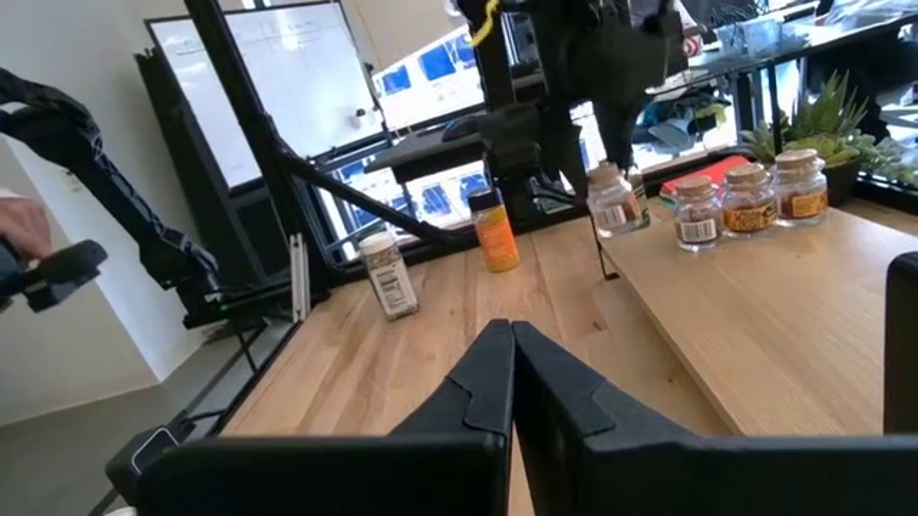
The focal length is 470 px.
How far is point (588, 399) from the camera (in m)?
0.068
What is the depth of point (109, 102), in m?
2.376
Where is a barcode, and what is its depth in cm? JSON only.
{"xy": [696, 231], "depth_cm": 41.5}
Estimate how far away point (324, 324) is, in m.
0.665
